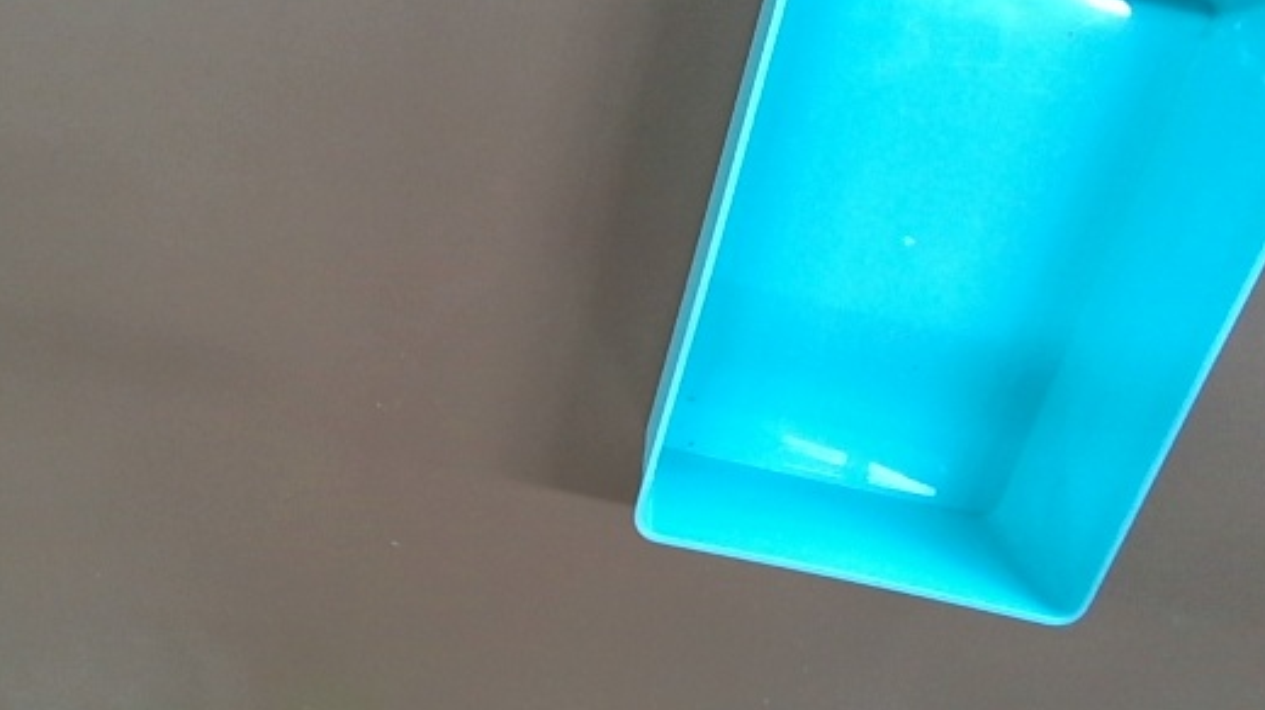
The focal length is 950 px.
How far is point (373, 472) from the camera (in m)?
0.600
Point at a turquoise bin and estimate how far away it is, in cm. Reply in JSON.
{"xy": [716, 378], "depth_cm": 55.8}
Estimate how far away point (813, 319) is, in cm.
53.9
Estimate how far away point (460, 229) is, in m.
0.537
